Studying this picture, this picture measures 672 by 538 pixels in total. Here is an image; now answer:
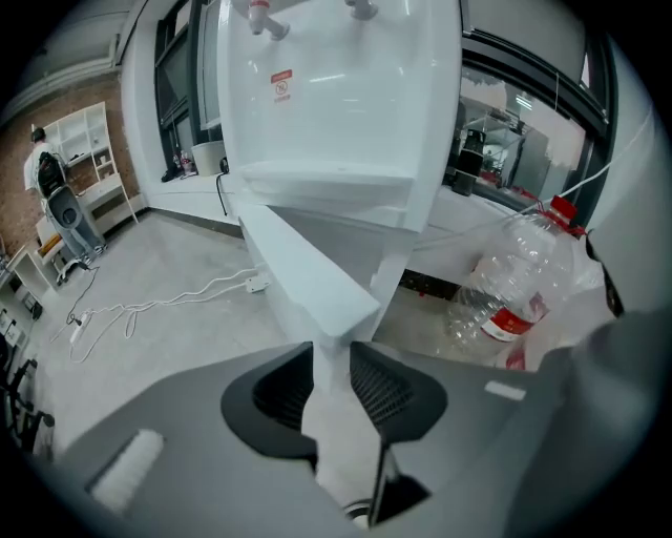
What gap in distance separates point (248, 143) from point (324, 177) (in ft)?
0.490

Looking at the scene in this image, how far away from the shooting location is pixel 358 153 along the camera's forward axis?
0.156 meters

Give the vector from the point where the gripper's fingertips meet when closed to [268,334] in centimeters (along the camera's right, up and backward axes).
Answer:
(-21.0, -15.7, -33.9)

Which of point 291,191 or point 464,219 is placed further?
point 464,219

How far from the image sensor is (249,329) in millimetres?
458

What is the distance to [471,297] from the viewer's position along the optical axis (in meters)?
0.456

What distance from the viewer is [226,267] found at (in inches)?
26.70

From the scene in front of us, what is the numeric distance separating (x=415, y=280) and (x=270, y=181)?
580 mm

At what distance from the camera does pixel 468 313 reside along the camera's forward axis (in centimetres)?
45.2

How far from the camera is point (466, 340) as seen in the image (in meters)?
0.409

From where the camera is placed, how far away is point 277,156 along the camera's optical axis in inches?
7.53

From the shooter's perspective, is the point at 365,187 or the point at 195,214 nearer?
the point at 365,187

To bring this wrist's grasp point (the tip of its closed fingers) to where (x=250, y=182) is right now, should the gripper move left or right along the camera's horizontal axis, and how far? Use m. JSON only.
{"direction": "left", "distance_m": 0.128}

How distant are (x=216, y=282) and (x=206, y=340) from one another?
28.0 centimetres

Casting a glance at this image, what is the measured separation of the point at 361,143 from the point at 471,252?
0.507m

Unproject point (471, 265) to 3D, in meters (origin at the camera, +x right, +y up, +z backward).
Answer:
(0.474, 0.007, -0.437)

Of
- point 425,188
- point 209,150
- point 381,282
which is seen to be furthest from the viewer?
point 209,150

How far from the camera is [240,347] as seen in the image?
41.2 cm

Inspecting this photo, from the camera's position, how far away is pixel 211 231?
0.955m

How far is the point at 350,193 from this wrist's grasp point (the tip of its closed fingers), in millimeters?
139

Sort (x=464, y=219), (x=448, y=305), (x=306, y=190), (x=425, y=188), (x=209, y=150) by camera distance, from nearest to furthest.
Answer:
1. (x=425, y=188)
2. (x=306, y=190)
3. (x=464, y=219)
4. (x=448, y=305)
5. (x=209, y=150)

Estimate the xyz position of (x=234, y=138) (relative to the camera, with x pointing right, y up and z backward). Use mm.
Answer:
(-142, 186, -166)

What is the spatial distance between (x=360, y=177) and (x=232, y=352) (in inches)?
21.44

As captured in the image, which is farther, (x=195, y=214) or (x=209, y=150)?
(x=195, y=214)

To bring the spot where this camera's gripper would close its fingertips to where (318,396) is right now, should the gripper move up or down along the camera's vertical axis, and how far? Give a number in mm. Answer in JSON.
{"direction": "down", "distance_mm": 281}

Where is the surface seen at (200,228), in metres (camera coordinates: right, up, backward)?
(-1.050, 0.305, -1.007)

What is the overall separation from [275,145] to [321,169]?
102 mm
